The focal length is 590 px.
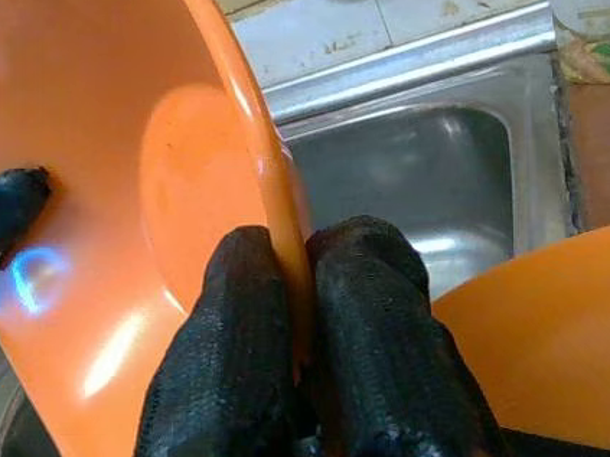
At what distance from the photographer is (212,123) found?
0.556ft

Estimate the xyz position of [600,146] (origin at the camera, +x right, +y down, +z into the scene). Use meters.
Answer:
(0.178, -0.051, 0.367)

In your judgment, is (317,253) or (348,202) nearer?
(317,253)

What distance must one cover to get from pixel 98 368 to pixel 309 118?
0.396 meters

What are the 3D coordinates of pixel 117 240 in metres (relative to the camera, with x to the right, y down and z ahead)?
(-0.078, 0.005, 0.235)

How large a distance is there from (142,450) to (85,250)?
0.637ft

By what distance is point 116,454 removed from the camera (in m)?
0.216

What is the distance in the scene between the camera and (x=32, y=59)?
0.193 m

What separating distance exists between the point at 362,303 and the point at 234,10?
0.591 meters

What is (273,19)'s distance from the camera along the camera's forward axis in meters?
0.588

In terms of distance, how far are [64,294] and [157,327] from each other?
4.9cm

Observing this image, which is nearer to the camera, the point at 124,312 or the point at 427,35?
the point at 124,312

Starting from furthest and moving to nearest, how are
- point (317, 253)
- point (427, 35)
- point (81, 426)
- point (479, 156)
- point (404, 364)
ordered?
point (427, 35)
point (479, 156)
point (81, 426)
point (317, 253)
point (404, 364)

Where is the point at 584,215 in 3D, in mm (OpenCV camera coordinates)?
(147, -8, 323)

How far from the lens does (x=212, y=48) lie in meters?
0.085

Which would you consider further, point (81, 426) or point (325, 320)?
point (81, 426)

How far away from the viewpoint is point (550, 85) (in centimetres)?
43.5

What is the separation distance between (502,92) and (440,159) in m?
0.078

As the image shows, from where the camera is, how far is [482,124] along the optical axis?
1.497 ft

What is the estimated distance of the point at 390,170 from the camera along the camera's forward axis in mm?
536

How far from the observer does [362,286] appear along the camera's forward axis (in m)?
0.074

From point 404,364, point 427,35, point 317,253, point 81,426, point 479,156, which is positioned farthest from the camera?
point 427,35

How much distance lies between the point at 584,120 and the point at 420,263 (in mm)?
356
